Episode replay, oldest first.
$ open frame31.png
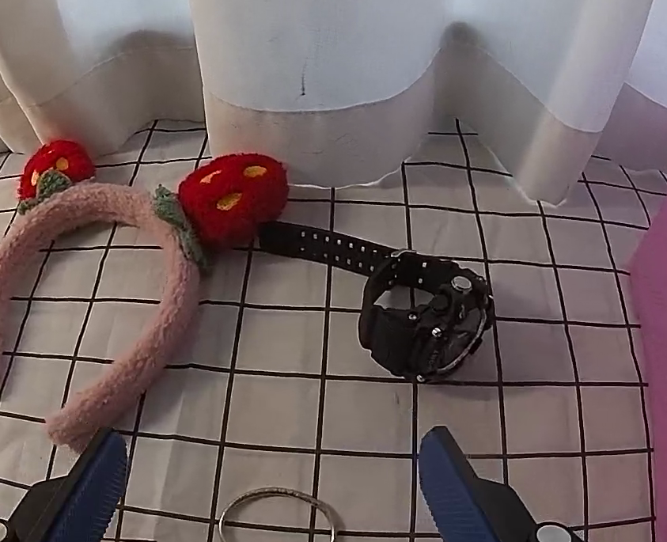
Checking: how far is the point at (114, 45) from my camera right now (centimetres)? 29.3 cm
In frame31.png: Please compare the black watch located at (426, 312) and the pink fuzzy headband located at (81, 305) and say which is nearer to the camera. the black watch
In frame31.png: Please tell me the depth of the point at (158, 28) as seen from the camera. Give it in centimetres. 29.0 cm
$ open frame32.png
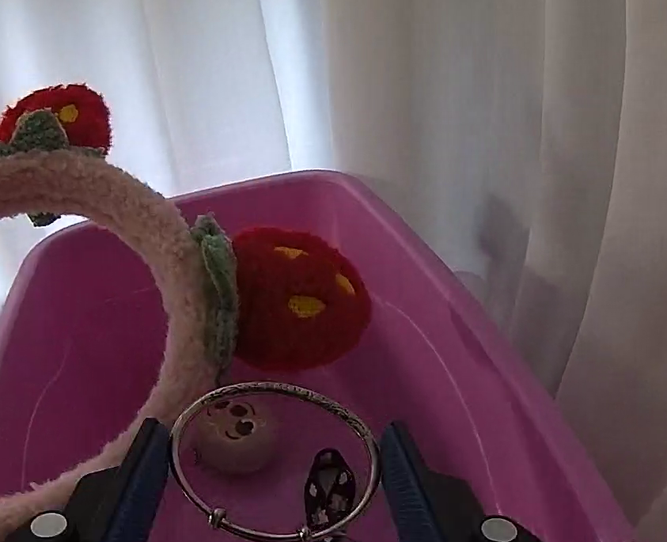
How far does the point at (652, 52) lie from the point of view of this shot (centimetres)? 15.6 cm
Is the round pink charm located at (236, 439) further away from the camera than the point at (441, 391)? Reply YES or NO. YES
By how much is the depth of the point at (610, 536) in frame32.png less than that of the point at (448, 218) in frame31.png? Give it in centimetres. 17.1 cm
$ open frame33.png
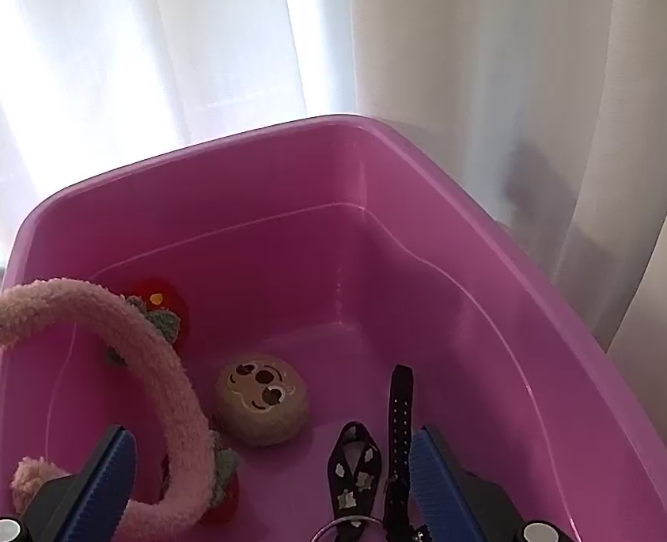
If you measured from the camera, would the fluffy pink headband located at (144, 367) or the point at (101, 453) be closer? the point at (101, 453)
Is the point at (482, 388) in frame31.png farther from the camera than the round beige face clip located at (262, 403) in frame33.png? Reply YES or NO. NO
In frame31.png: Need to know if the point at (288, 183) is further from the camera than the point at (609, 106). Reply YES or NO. YES
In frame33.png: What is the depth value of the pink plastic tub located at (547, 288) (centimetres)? 21.1 cm
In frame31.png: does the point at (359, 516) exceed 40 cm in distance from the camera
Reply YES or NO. NO
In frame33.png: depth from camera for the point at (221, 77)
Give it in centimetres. 30.9 cm
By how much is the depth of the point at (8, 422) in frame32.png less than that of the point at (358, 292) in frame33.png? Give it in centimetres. 19.8 cm
